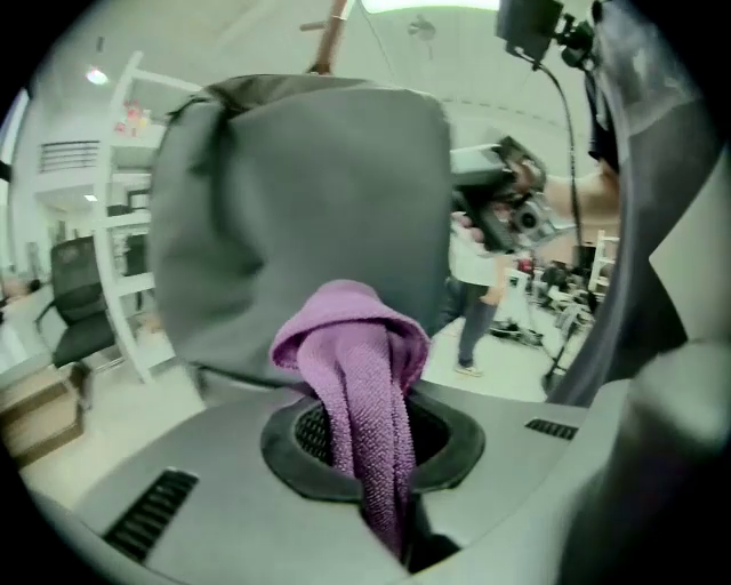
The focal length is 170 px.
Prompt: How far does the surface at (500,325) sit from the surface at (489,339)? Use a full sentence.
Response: The straight-line distance between the surface at (489,339) and the surface at (500,325) is 368 mm.

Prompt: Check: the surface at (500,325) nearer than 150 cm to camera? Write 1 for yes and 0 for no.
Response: 0

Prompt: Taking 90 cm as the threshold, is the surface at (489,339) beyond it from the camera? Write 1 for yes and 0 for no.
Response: 1

